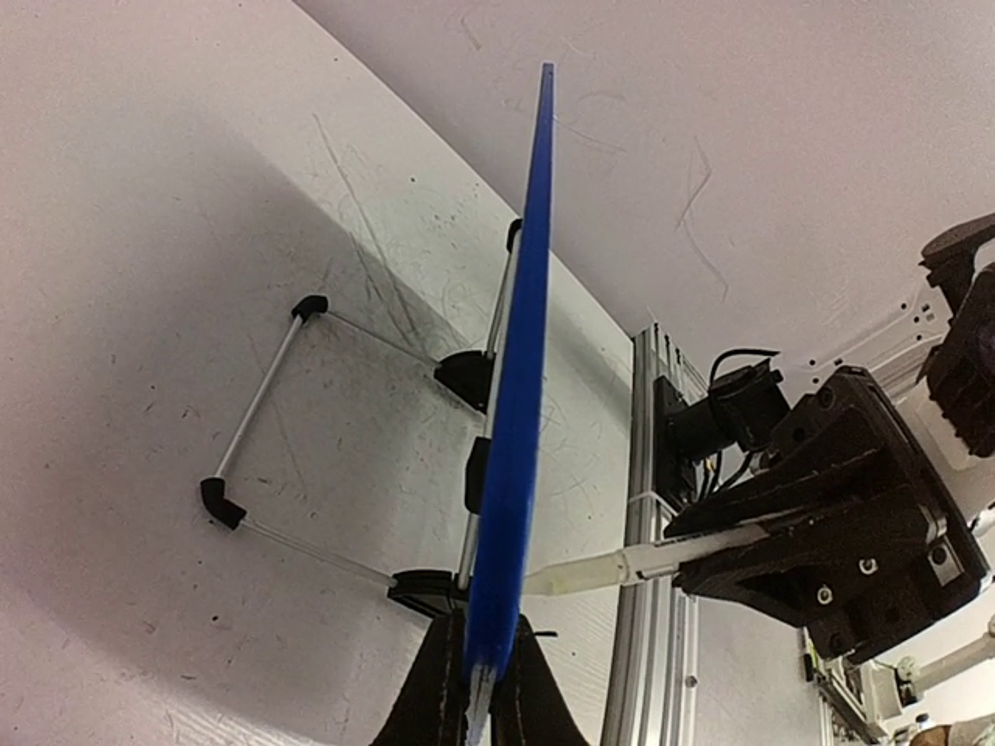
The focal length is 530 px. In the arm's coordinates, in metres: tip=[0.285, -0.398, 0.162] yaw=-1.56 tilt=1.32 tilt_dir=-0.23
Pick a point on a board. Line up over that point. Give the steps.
Board: pixel (521, 358)
Going straight down, the gripper lands at: (232, 684)
Error right in the picture ~ -0.030 m (measured parallel to the ground, though from here the point appears right of the landing spot)
Error up in the picture ~ 0.024 m
Picture right, in the arm's axes = (cos(yaw), sin(yaw)) = (cos(-1.56), sin(-1.56)) = (0.011, -1.000)
Picture up, in the arm's axes = (-sin(yaw), cos(yaw)) = (1.000, 0.011)
Move = error right * picture right + error up * picture up = -0.030 * (0.011, -1.000) + 0.024 * (1.000, 0.011) = (0.024, 0.030) m
New position = tip + move = (0.285, -0.398) + (0.024, 0.030) = (0.309, -0.368) m
Distance to move = sqrt(0.024**2 + 0.030**2) = 0.038 m
Lined up before the move (within 0.02 m)? 0.038 >= 0.02, so no
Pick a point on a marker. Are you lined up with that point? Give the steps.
Marker: pixel (621, 571)
Going straight down, the gripper lands at: (232, 684)
Error right in the picture ~ 0.039 m
Error up in the picture ~ 0.021 m
Picture right, in the arm's axes = (cos(yaw), sin(yaw)) = (cos(-1.56), sin(-1.56)) = (0.011, -1.000)
Picture up, in the arm's axes = (-sin(yaw), cos(yaw)) = (1.000, 0.011)
Move = error right * picture right + error up * picture up = 0.039 * (0.011, -1.000) + 0.021 * (1.000, 0.011) = (0.021, -0.039) m
New position = tip + move = (0.285, -0.398) + (0.021, -0.039) = (0.306, -0.437) m
Distance to move = sqrt(0.021**2 + (-0.039)**2) = 0.044 m
Lined up (within 0.02 m)? 0.044 >= 0.02, so no
